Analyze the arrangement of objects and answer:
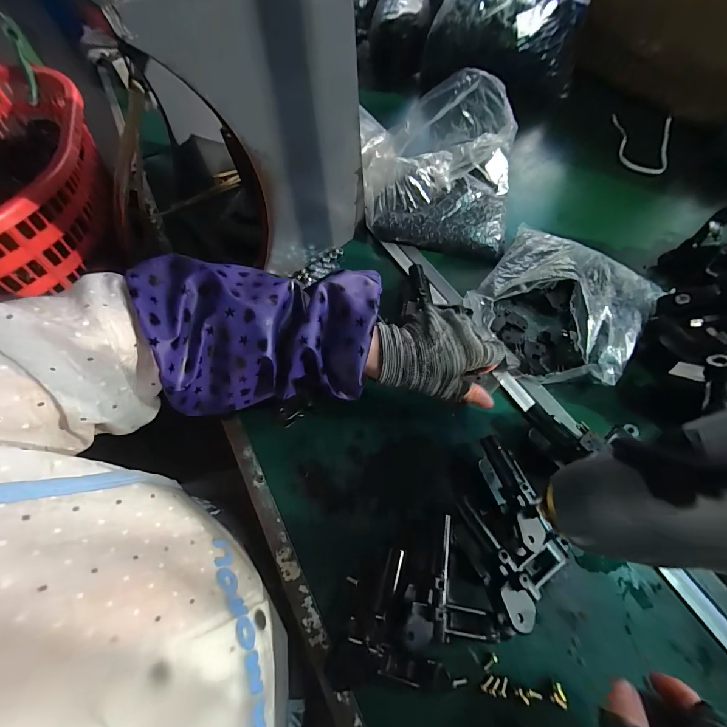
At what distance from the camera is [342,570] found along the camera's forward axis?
30.6 centimetres

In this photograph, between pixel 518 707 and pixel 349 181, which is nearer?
pixel 518 707

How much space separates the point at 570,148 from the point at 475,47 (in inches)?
10.07

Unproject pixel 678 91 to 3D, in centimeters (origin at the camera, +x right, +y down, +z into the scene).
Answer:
(56.6, -48.9, 61.4)

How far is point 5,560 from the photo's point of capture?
15.0 centimetres

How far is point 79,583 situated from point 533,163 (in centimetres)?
74.3

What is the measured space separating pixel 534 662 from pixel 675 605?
5.14 inches

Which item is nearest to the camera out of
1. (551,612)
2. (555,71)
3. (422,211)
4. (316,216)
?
(551,612)

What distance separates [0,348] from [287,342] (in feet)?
0.535

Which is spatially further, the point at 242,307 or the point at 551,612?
the point at 551,612

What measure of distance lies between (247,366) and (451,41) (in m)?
0.765

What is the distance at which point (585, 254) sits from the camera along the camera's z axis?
409mm

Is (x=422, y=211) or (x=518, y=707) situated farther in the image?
(x=422, y=211)

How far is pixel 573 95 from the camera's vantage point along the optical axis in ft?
2.220

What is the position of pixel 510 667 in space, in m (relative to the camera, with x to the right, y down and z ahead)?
(0.116, 0.239, 0.268)

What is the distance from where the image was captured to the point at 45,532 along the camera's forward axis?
16.7 cm

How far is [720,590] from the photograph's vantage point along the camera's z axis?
0.945 feet

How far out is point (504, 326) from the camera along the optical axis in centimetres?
41.1

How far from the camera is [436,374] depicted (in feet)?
0.943

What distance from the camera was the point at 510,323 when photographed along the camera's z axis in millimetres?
414

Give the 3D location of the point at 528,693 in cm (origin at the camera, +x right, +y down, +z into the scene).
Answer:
(12.5, 25.0, 25.9)

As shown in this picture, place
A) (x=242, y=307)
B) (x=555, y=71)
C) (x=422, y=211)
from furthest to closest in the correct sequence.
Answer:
(x=555, y=71), (x=422, y=211), (x=242, y=307)

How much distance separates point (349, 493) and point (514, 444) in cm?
17.2
